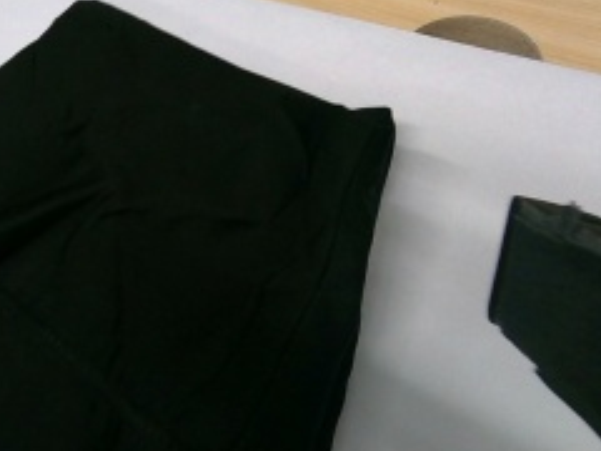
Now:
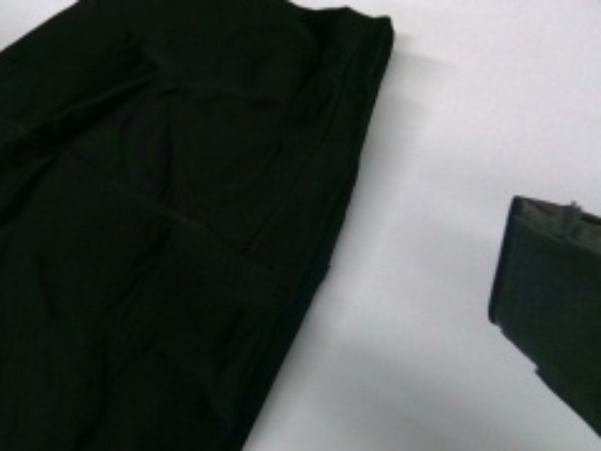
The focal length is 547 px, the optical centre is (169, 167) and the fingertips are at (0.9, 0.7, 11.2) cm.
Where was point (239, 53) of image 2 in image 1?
[206, 148]
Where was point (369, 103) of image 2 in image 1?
[370, 231]
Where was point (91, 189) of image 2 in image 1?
[20, 342]
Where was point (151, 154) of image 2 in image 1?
[97, 297]
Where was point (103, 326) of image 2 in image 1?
out of view
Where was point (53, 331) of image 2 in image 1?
out of view
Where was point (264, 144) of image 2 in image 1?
[242, 288]
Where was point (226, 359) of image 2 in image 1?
out of view
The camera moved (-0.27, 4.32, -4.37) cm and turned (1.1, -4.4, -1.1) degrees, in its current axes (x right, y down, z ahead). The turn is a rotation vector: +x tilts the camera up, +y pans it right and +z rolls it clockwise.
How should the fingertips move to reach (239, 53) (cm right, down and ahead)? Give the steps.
In image 1: (206, 148)
Lens distortion: small
With the camera's turn undone = (206, 148) rotated by (-1.1, 4.4, 1.1) degrees = (249, 160)
Parallax in y = 160 − 53 = 107 px
Pixels from centre = 160 − 167 = -7 px
Depth = (focal length × move down − pixels from centre × move ahead) / parallax = (547 × 4.32 − (-7) × (-4.37)) / 107 = (2363.04 − 30.59) / 107 = 2332.45 / 107 = 21.8 cm
Right of the camera = (x − centre x) × depth / focal length = (239 − 169) × 21.8 / 547 = 2.8 cm
Down from the camera = (y − centre y) × depth / focal length = (53 − 167) × 21.8 / 547 = -4.5 cm
From the fingertips = (right, down, depth) − fingertips = (2.8, -4.5, 21.8) − (0.9, 0.7, 11.2) = (1.9, -5.2, 10.6) cm
Between the fingers? no
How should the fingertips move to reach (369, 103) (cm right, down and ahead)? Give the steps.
In image 1: (370, 231)
Lens distortion: small
With the camera's turn undone = (370, 231) rotated by (-1.1, 4.4, 1.1) degrees = (418, 248)
Parallax in y = 248 − 103 = 145 px
Pixels from centre = 248 − 167 = 81 px
Depth = (focal length × move down − pixels from centre × move ahead) / parallax = (547 × 4.32 − 81 × (-4.37)) / 145 = (2363.04 − (-353.97)) / 145 = 2717.01 / 145 = 18.7 cm
Right of the camera = (x − centre x) × depth / focal length = (369 − 169) × 18.7 / 547 = 6.8 cm
Down from the camera = (y − centre y) × depth / focal length = (103 − 167) × 18.7 / 547 = -2.2 cm
From the fingertips = (right, down, depth) − fingertips = (6.8, -2.2, 18.7) − (0.9, 0.7, 11.2) = (5.9, -2.9, 7.5) cm
Between the fingers? no
